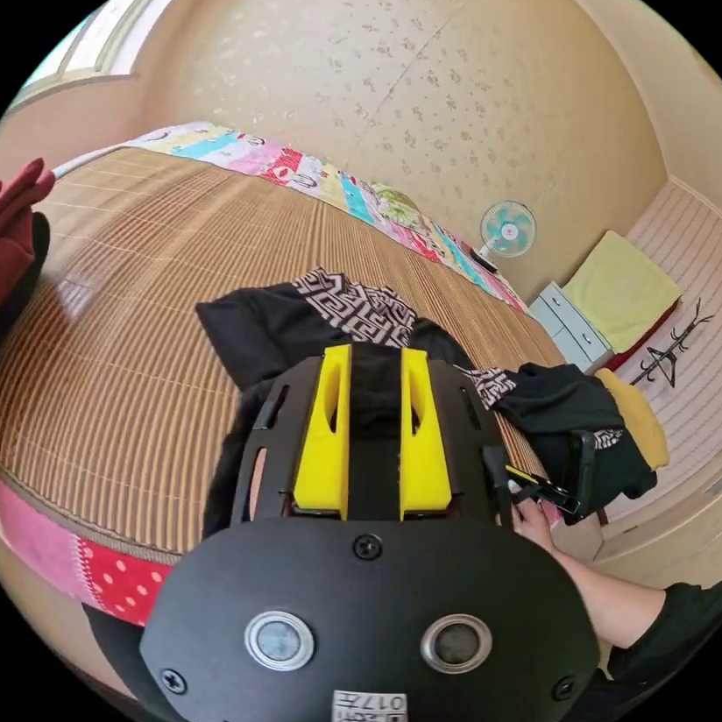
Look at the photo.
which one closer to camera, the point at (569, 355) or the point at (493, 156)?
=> The point at (493, 156).
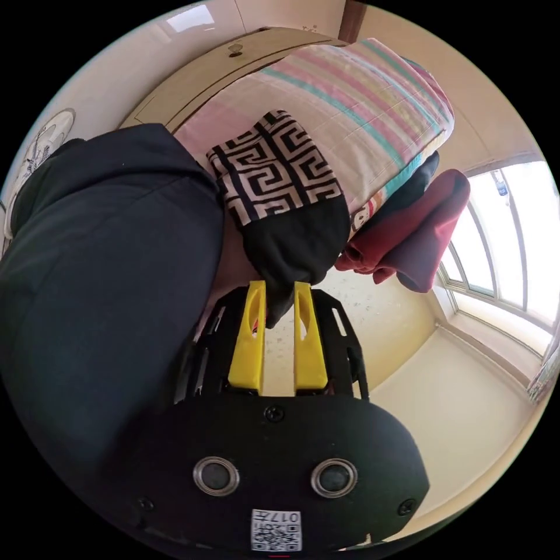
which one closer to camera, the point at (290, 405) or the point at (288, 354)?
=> The point at (290, 405).
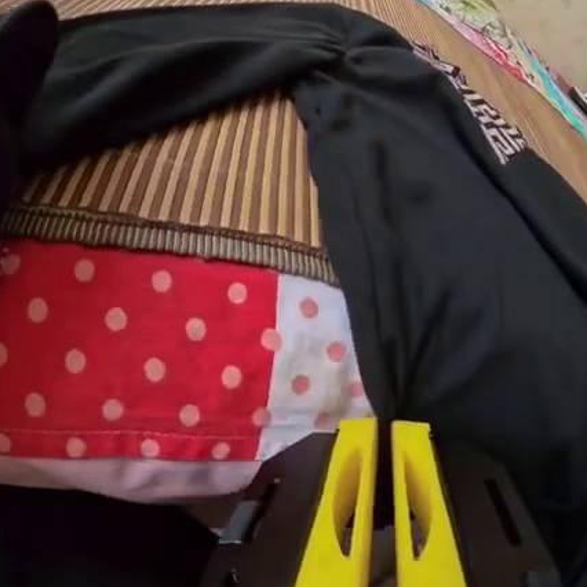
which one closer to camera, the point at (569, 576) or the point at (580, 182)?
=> The point at (569, 576).
